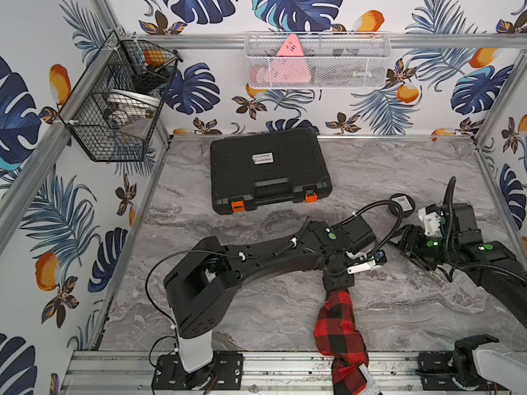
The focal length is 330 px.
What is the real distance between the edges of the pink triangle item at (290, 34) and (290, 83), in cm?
13.1
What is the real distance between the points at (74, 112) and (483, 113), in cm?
125.4
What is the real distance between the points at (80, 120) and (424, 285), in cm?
94.5
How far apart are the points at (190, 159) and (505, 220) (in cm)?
107.2
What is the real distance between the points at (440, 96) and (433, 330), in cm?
74.0
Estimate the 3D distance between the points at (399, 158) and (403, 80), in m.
0.272
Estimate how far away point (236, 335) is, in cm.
81.4
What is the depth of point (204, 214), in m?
1.032
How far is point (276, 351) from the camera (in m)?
0.795
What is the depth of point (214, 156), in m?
1.101
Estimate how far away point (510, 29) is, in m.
0.950
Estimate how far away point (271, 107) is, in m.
1.184
